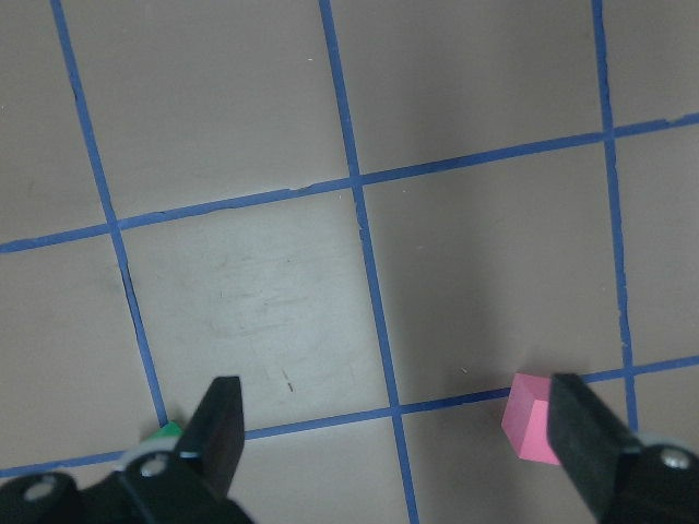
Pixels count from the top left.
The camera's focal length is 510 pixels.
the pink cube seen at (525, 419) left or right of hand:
right
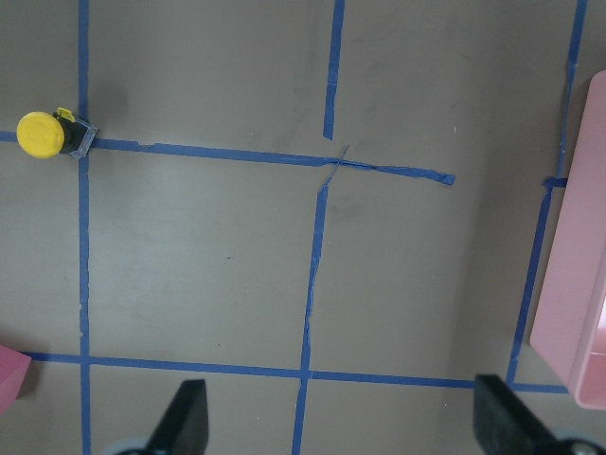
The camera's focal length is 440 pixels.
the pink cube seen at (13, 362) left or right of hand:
left
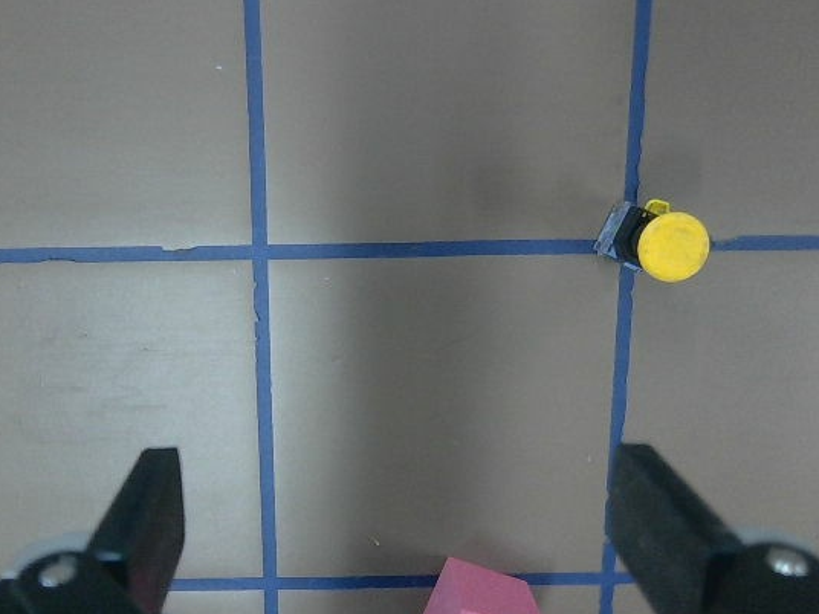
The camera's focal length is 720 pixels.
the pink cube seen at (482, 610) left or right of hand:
right
